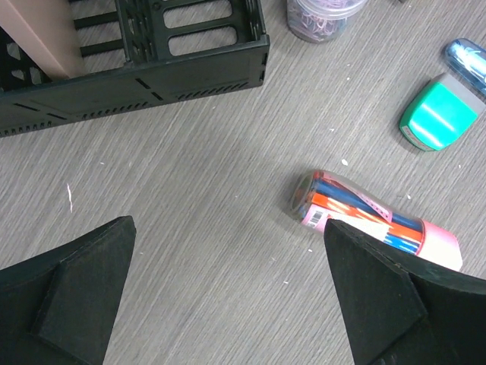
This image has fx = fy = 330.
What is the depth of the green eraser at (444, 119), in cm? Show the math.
Actual size: about 4.4 cm
Opposite edges: (418, 95), (460, 134)
Size in the image = sqrt((460 - 418)^2 + (134 - 95)^2) = 57 px
Depth = focal length * actual size / size in the image = 330 * 4.4 / 57 = 25.5 cm
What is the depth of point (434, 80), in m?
0.260
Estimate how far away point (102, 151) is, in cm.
28.7
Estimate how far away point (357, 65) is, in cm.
27.7
